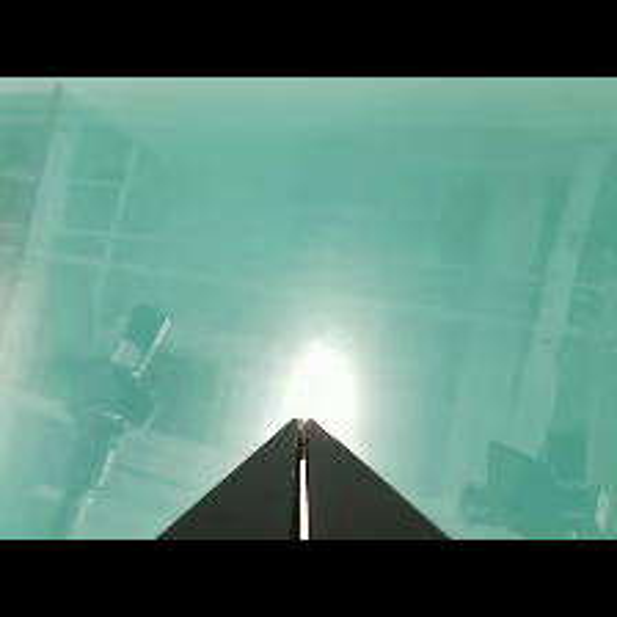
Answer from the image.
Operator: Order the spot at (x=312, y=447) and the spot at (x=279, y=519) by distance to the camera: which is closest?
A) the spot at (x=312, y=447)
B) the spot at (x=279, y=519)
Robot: B
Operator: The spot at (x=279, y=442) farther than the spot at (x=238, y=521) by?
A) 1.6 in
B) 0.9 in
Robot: A
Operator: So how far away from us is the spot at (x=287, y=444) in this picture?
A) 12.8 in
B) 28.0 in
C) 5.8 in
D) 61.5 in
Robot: C
